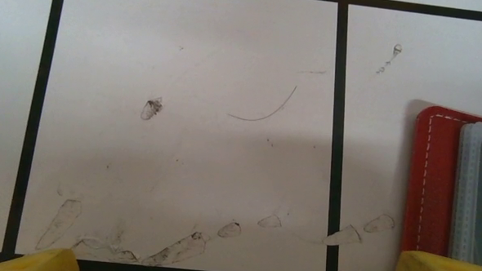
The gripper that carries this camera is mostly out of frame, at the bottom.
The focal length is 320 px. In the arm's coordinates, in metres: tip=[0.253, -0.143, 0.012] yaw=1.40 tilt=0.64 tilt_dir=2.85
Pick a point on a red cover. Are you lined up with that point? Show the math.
Red cover: at (439, 124)
Spot straight below the gripper: (234, 262)
Error right in the image ~ 0.066 m
Error up in the image ~ 0.043 m
Image right, in the arm's axes = (cos(yaw), sin(yaw)) = (cos(1.40), sin(1.40)) = (0.170, 0.985)
Image up, in the arm's axes = (-sin(yaw), cos(yaw)) = (-0.985, 0.170)
Move = error right * image right + error up * image up = 0.066 * (0.170, 0.985) + 0.043 * (-0.985, 0.170) = (-0.031, 0.072) m
Goal = tip + move = (0.253, -0.143) + (-0.031, 0.072) = (0.222, -0.071) m
Length of the move = sqrt((-0.031)**2 + 0.072**2) = 0.078 m
Lined up (within 0.02 m)? 0.078 >= 0.02, so no
